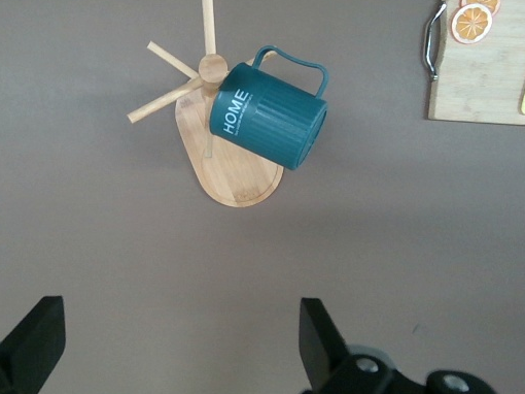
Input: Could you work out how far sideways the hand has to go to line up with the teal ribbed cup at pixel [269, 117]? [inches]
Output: right: 2.7
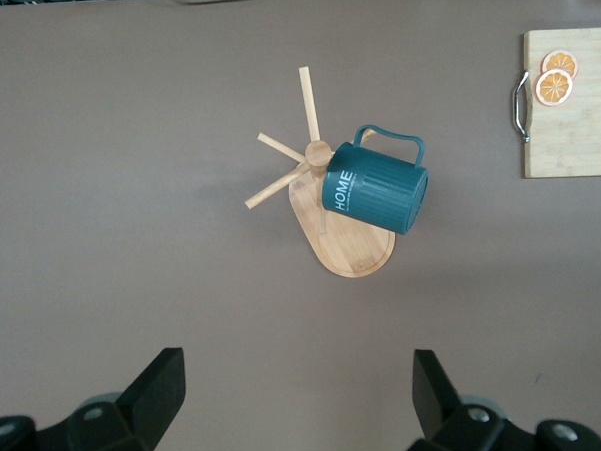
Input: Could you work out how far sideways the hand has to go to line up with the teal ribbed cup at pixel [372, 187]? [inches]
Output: right: 2.4
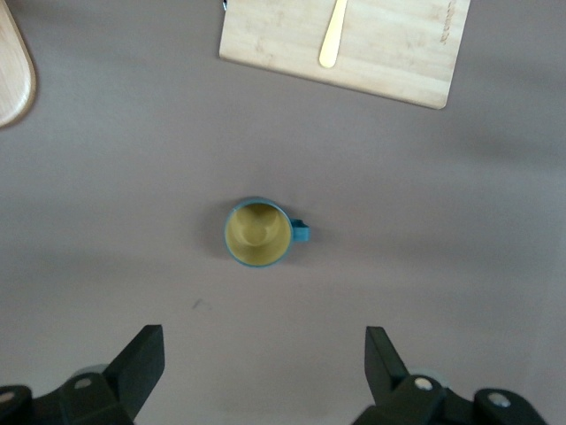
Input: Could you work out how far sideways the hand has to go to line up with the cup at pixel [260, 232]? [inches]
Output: left: 1.1
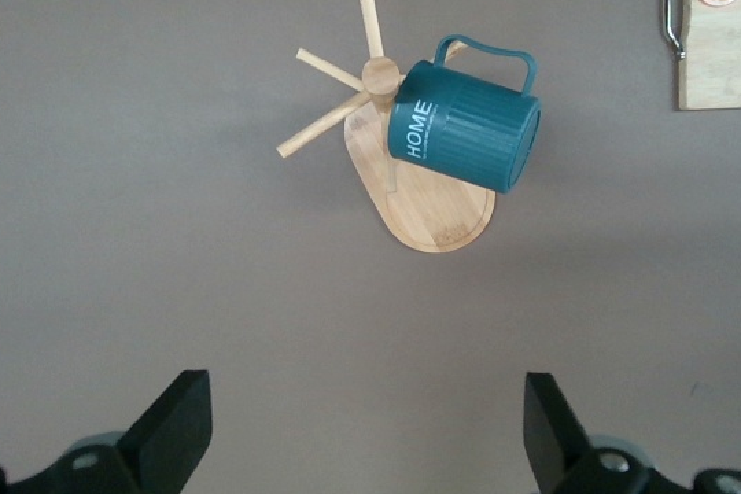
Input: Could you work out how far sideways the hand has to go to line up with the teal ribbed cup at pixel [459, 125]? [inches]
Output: right: 2.0
